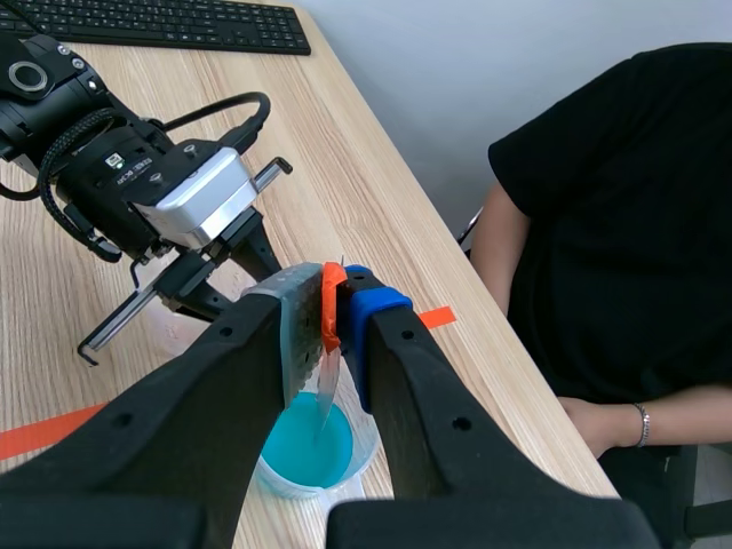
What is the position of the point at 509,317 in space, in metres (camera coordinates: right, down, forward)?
(0.209, 0.069, 0.685)

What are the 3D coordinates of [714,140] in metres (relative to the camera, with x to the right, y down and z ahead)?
(0.382, -0.148, 0.494)

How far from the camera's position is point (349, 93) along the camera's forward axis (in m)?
0.698

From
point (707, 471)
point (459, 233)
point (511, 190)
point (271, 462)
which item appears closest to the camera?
point (271, 462)

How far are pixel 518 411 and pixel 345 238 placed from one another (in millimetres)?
265

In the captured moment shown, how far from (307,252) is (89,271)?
209 millimetres

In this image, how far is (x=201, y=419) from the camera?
7.4 centimetres

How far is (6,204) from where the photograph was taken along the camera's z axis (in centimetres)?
42.5

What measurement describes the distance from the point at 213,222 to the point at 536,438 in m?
0.388

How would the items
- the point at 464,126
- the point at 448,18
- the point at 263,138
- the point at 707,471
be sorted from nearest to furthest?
the point at 263,138 → the point at 448,18 → the point at 464,126 → the point at 707,471

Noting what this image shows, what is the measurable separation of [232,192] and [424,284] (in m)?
0.344

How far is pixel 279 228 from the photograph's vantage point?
506mm

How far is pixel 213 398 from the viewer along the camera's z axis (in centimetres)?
7.7

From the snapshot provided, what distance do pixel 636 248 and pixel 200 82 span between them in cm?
61.7

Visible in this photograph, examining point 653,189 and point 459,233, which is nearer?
point 653,189

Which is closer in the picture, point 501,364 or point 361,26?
point 501,364

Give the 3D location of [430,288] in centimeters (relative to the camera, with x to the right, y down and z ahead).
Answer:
(6.6, 1.9, 51.8)

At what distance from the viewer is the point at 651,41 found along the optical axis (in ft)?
2.305

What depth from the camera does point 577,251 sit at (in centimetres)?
61.0

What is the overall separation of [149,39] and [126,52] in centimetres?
3.8

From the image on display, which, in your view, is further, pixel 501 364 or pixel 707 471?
pixel 707 471

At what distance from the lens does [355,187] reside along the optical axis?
1.899 feet

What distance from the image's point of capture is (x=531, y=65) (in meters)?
0.777
